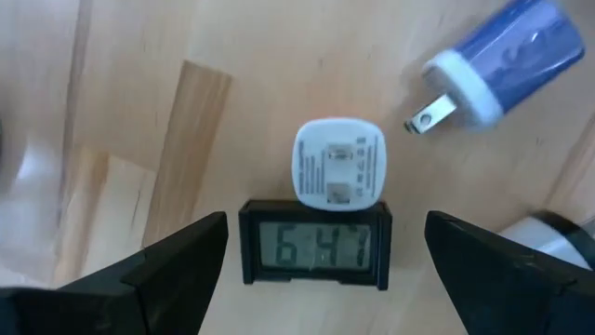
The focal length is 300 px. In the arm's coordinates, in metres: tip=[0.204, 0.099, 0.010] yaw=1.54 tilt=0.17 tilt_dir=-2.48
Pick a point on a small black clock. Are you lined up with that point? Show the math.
Small black clock: at (316, 244)
Spot straight below the gripper: (328, 213)
Gap right in the picture ≈ -0.005 m
Gap up in the picture ≈ -0.013 m
Picture right, in the arm's axes = (cos(yaw), sin(yaw)) = (cos(1.54), sin(1.54)) = (0.031, 1.000)
Picture up, in the arm's axes = (-sin(yaw), cos(yaw)) = (-1.000, 0.031)
Move = gap right × picture right + gap up × picture up = -0.005 × (0.031, 1.000) + (-0.013) × (-1.000, 0.031) = (0.013, -0.005) m
Goal = tip + move = (0.204, 0.099) + (0.013, -0.005) = (0.217, 0.094) m
Length of the move = √(0.013² + (-0.005)²) = 0.014 m
Lined up (within 0.02 m)? 0.014 < 0.02, so yes
